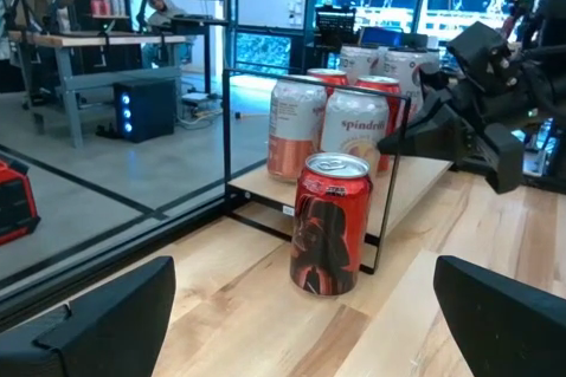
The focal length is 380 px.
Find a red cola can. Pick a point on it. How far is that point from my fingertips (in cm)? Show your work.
Where the fingertips would meet: pixel (305, 272), depth ~ 11.0 cm
Red cola can: pixel (333, 196), depth ~ 29.8 cm
Ahead = object depth - fingertip depth = 29.8 - 11.0 = 18.8 cm
Right of the fingertips ~ 3.9 cm
Down from the fingertips ~ -2.6 cm
Total distance = sqrt(ahead**2 + right**2 + down**2) = sqrt(18.8**2 + 3.9**2 + (-2.6)**2) = 19.4 cm
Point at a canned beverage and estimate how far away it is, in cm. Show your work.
Location: (357, 112)
Opposite edges: (324, 121), (384, 132)
Apparent size = sqrt((384 - 324)**2 + (132 - 121)**2) = 61 px
Physical size ~ 6.1 cm
Depth = focal length * physical size / apparent size = 380 * 6.1 / 61 = 38.0 cm
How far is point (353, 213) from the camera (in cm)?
30.5
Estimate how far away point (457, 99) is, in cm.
35.7
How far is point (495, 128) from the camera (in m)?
0.32
